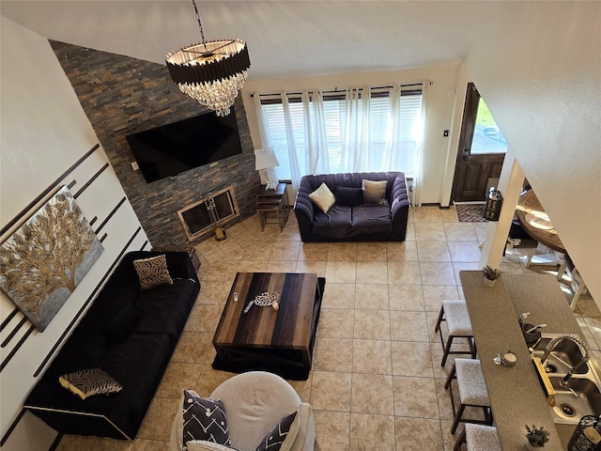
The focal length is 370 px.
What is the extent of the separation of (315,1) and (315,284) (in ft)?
9.96

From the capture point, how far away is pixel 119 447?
11.9 ft

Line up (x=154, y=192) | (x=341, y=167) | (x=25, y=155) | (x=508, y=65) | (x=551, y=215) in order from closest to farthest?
1. (x=551, y=215)
2. (x=508, y=65)
3. (x=25, y=155)
4. (x=154, y=192)
5. (x=341, y=167)

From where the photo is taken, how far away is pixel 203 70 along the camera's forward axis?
2305 millimetres

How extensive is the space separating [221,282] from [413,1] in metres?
4.16

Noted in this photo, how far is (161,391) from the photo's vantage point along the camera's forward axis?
4059 mm

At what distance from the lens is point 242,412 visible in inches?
131

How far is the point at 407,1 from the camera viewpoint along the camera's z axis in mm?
3223

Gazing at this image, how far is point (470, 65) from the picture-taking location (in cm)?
445

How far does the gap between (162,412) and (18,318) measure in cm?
168

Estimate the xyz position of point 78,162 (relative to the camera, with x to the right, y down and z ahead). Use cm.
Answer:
(-260, -74, 429)

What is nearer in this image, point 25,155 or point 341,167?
point 25,155

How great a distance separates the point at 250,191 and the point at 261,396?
12.6ft

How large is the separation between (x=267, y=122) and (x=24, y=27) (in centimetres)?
324

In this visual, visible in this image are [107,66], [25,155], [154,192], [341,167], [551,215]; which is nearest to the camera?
[551,215]

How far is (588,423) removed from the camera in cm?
219

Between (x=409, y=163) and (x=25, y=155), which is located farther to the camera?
(x=409, y=163)

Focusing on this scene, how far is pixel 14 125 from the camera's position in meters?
3.55

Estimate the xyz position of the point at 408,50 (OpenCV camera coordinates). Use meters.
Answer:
(1.34, -2.16, 4.52)

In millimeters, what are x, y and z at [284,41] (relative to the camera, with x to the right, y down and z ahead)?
(-186, -2074, 4137)

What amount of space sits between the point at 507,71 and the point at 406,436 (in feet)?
10.9

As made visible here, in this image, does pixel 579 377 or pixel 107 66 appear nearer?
pixel 579 377

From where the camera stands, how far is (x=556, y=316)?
3.21 meters
